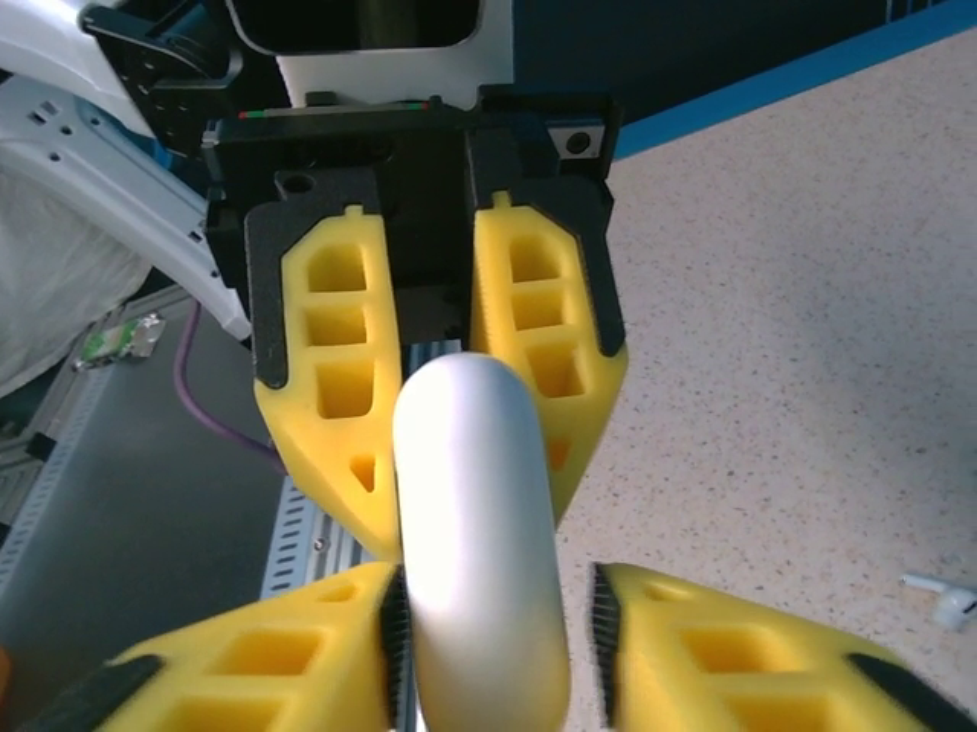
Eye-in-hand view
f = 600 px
claw alignment to the white stemmed earbud near (944, 598) ... 22 cm to the right, then 16 cm down
